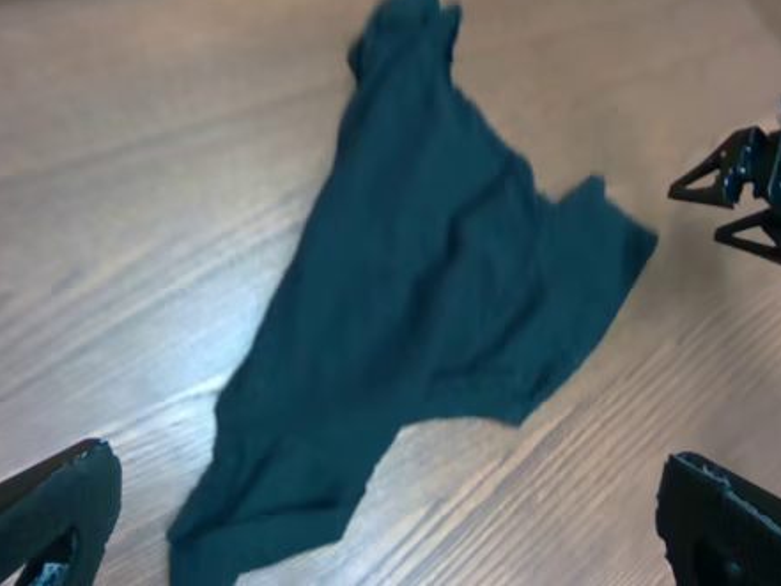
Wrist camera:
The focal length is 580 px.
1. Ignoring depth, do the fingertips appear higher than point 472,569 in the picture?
Yes.
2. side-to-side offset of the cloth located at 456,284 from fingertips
About 5.6 centimeters to the right.
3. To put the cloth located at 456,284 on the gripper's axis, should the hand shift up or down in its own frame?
Move down.
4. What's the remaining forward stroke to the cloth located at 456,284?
It's 38.8 centimeters.
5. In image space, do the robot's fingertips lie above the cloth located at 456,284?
No.
